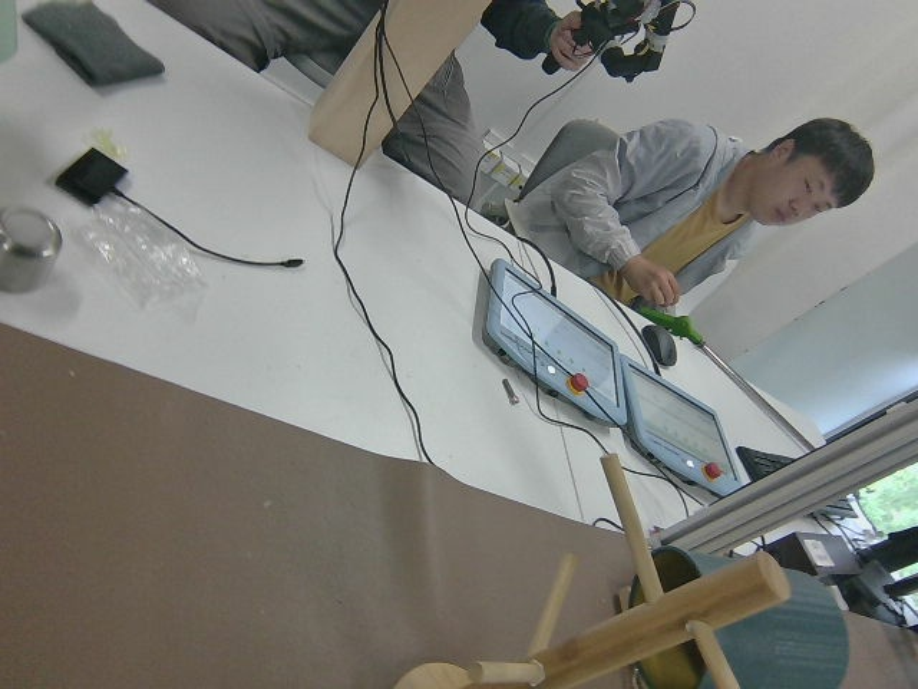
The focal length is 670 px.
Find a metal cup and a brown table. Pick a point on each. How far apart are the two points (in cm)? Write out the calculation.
Metal cup: at (26, 249), depth ≈ 56.7 cm
Brown table: at (217, 546), depth ≈ 45.8 cm
Gap in the image plane ≈ 30.0 cm
Depth gap = 56.7 − 45.8 = 10.9 cm
Total distance = √(gap in the image plane² + depth gap²) = √(30.0² + 10.9²) = 31.9 cm
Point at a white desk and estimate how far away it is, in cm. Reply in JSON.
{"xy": [289, 330], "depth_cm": 78.3}
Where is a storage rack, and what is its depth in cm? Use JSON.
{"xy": [674, 619], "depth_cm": 33.4}
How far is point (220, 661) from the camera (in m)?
0.416
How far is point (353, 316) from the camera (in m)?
0.872
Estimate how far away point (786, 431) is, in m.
1.729
